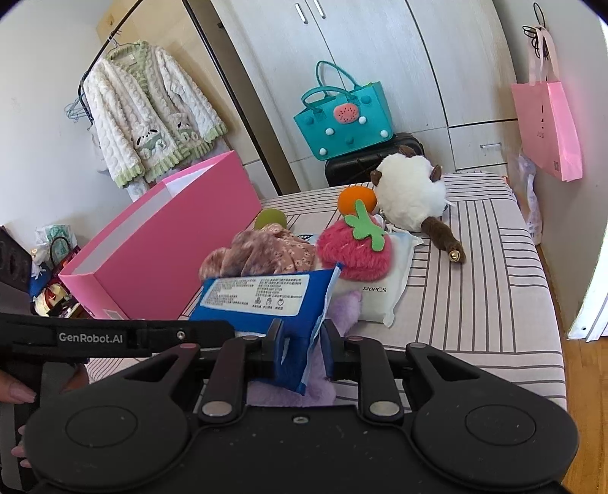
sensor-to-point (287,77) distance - 0.913 m.
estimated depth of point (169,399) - 0.062 m.
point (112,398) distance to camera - 0.056 m.
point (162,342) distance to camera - 0.133 m.
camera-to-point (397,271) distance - 0.206 m.
